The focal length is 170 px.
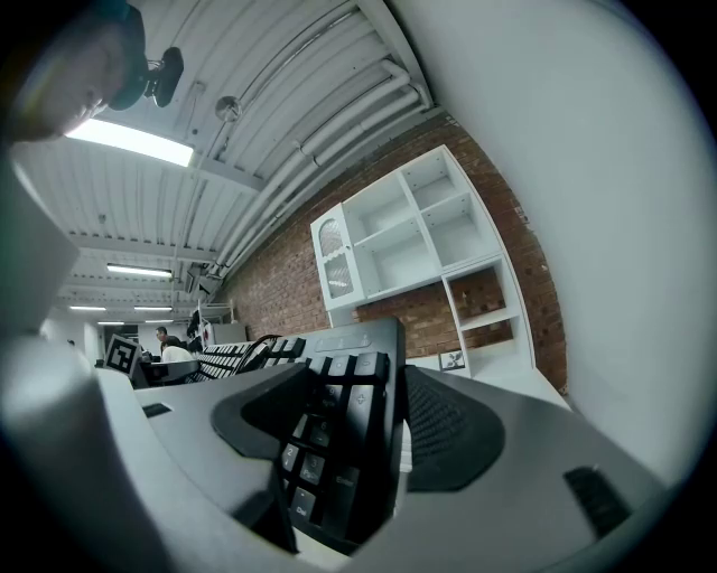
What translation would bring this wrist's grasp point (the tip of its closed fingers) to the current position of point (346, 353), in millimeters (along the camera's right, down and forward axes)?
(-1, -3, 9)

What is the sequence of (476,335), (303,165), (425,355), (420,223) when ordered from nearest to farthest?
(420,223) → (476,335) → (425,355) → (303,165)

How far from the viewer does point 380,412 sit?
0.085 m

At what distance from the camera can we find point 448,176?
0.894 meters

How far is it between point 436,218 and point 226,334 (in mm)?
2999

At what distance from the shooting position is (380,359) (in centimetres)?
10.0

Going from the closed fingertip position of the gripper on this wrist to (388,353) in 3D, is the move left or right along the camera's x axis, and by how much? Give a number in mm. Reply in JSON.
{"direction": "right", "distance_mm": 27}

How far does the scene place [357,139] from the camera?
1.194 metres

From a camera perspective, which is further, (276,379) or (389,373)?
(389,373)

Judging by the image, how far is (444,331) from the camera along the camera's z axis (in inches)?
37.82

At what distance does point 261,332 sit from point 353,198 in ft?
7.209

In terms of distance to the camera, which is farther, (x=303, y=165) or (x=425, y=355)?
(x=303, y=165)

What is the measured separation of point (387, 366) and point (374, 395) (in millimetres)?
20

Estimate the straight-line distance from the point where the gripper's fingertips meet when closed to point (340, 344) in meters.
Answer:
0.018

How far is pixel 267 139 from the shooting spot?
1243 mm

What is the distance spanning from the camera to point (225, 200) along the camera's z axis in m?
1.779

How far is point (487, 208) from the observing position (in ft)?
2.759

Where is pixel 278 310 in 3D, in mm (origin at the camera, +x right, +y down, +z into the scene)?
(-975, 338, 1955)

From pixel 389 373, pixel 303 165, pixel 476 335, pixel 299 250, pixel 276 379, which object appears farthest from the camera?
pixel 299 250

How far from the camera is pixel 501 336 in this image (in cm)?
77.2

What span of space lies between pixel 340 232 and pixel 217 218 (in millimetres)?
2308

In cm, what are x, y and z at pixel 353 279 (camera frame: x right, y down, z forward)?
(-2.3, -2.3, 95.6)

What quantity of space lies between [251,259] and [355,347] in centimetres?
302.1

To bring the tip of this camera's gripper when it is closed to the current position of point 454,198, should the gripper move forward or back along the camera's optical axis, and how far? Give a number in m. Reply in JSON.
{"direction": "forward", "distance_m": 0.582}

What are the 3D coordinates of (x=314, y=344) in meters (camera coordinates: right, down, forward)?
(-0.035, 0.049, 0.130)

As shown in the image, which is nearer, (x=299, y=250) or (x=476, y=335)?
(x=476, y=335)

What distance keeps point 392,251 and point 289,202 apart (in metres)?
1.352
